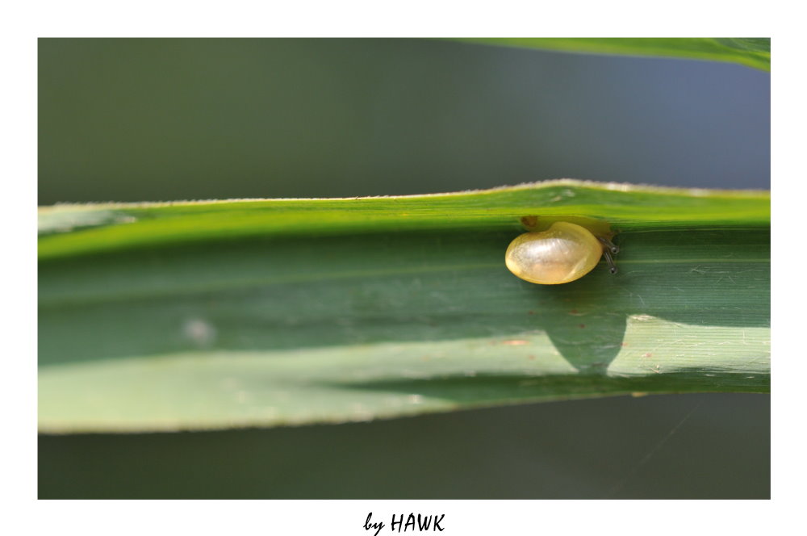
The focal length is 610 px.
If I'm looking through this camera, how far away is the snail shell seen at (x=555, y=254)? It's roughly 6 cm from the lens.
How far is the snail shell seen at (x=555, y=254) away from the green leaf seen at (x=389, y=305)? 2 cm
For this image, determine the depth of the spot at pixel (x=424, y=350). 7 cm or so.
